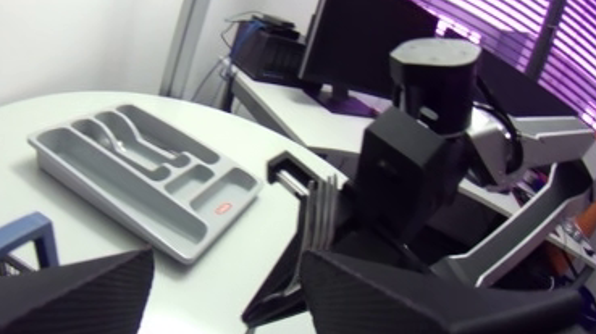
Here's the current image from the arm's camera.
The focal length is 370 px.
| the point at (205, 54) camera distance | 1.526m |
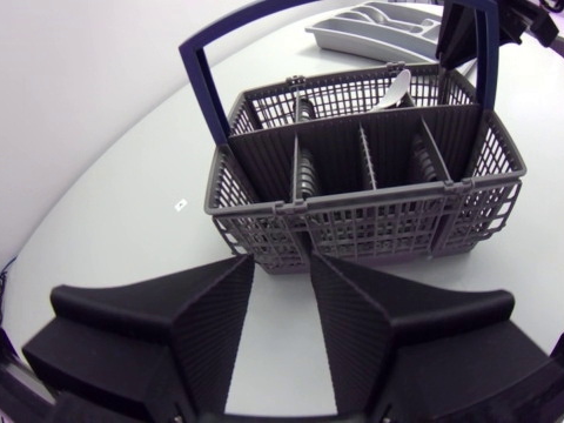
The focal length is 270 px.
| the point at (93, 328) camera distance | 0.037m |
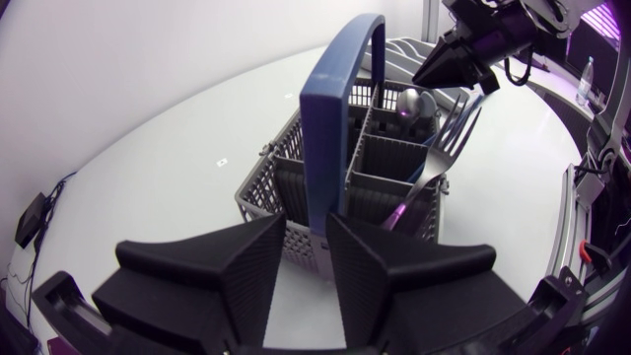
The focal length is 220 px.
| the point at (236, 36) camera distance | 0.600m |
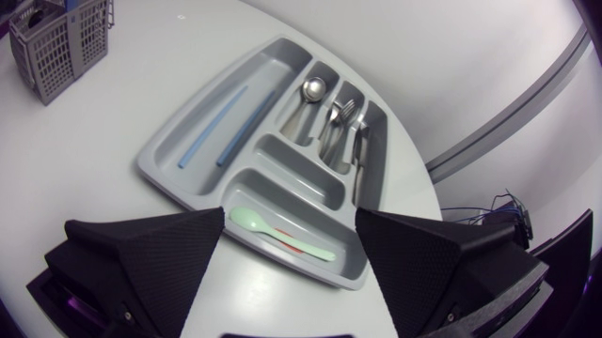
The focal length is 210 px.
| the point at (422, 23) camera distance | 0.446m |
